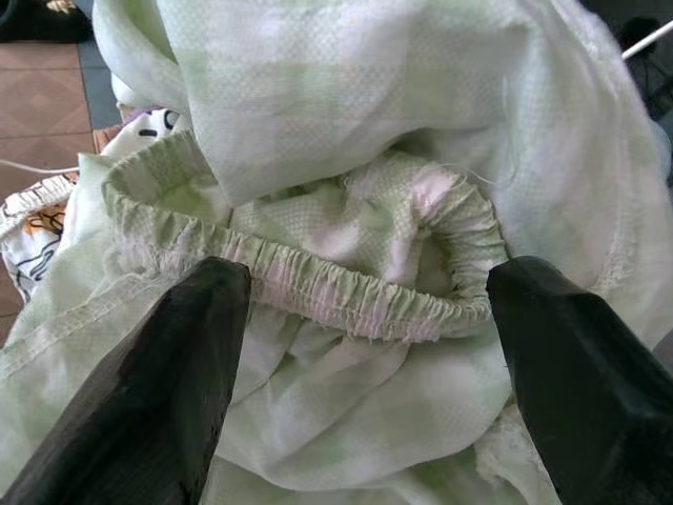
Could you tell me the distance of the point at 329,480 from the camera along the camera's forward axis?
0.401ft

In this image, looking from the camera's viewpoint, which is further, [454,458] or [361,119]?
[454,458]

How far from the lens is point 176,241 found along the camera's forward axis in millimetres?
99

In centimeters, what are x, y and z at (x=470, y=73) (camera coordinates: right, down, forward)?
(2.6, -3.5, 8.4)

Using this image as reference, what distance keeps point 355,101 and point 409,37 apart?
0.015 metres

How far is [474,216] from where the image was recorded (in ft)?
0.343

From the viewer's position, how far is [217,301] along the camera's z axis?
0.081m

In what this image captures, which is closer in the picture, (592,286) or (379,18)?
(379,18)

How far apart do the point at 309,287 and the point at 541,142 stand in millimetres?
62

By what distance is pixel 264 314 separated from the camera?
109 mm

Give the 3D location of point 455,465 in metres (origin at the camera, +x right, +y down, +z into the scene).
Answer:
(0.036, 0.067, 0.130)

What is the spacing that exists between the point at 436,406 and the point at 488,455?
0.076 ft

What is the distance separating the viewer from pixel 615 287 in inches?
4.17

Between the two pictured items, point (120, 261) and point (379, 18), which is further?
point (120, 261)

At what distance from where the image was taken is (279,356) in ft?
0.364

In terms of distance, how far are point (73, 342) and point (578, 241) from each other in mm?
132

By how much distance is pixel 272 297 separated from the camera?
0.104 m

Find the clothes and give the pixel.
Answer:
(369,159)
